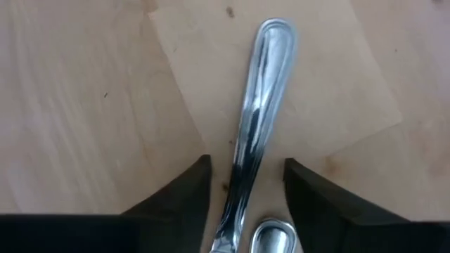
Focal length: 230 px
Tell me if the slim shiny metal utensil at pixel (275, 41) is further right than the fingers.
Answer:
Yes.
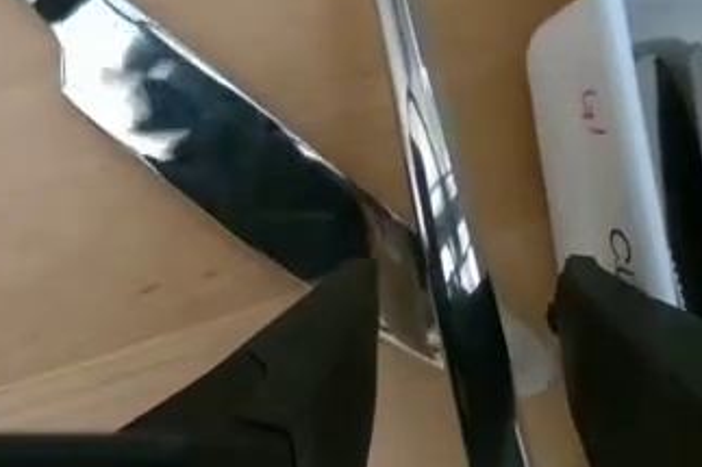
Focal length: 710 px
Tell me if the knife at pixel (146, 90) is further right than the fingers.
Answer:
No.
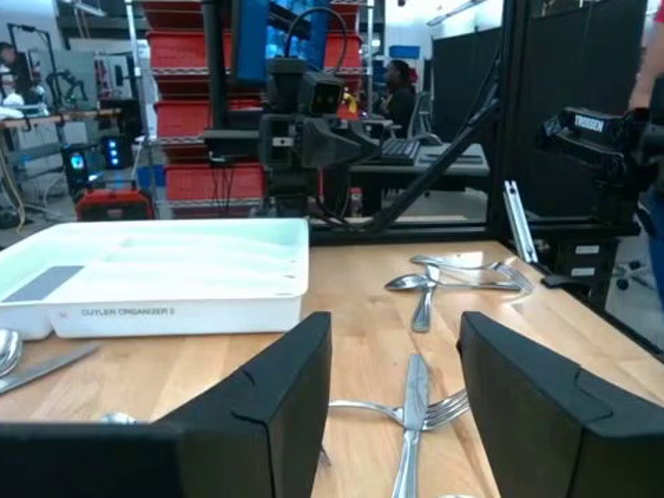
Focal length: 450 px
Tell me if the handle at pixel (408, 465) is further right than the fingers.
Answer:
Yes.
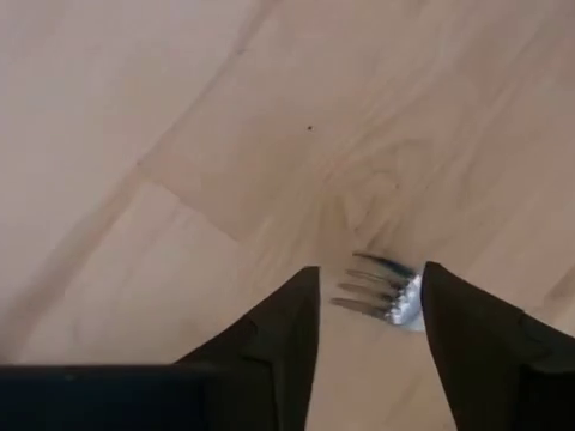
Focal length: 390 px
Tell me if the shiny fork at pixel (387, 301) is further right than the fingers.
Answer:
Yes.
